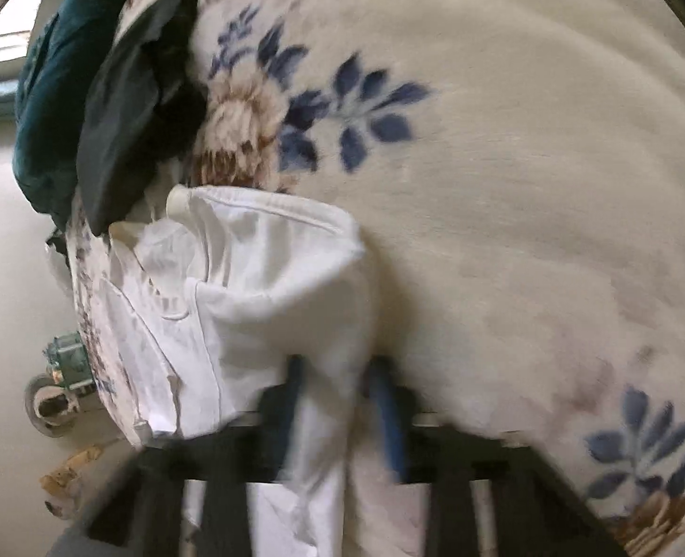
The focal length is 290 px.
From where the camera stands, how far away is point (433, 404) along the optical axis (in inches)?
4.29

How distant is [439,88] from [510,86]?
2.7 centimetres

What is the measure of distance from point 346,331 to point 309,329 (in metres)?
0.015

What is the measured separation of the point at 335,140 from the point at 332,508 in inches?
7.70

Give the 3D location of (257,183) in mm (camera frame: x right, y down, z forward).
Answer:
(-46, -52, 148)

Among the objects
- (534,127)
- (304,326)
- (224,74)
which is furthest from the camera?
(224,74)

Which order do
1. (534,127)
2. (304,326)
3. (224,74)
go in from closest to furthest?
(534,127), (304,326), (224,74)

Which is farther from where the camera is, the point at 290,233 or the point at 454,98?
the point at 290,233

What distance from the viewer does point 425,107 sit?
0.294ft

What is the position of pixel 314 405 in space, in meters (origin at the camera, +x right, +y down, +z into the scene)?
(-0.013, 0.056, 0.120)

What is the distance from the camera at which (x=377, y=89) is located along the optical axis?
0.099m

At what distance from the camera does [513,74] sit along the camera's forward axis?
6.9 cm

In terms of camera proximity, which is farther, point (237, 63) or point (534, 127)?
point (237, 63)

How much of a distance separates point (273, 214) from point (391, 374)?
8.4 cm

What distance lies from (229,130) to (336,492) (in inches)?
8.98

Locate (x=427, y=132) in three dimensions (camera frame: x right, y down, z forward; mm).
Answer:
(31, -53, 92)

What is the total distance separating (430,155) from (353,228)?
41 millimetres

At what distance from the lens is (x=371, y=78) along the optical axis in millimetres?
99

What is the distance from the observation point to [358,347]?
11.2 cm

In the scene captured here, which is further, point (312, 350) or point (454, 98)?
point (312, 350)

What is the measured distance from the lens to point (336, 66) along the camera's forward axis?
107 millimetres

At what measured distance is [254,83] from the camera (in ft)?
0.457

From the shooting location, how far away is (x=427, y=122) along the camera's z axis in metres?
0.091
